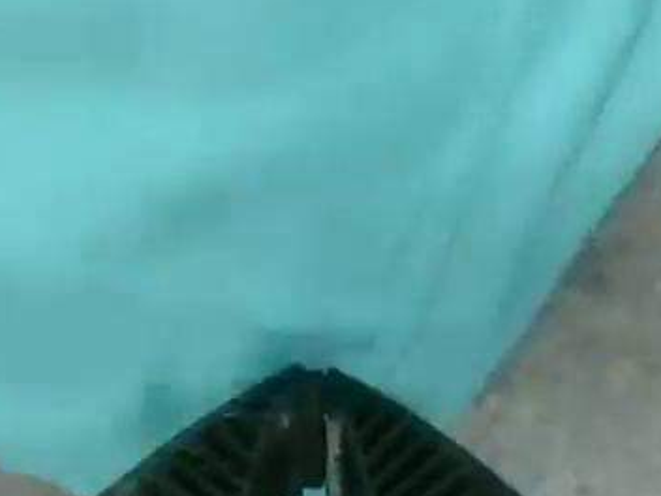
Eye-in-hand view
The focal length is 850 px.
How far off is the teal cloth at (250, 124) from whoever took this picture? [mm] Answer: The depth is 123 mm.
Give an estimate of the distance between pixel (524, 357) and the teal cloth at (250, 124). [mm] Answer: Just about 59 mm.
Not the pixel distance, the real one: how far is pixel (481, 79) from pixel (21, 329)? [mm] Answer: They're about 83 mm apart.
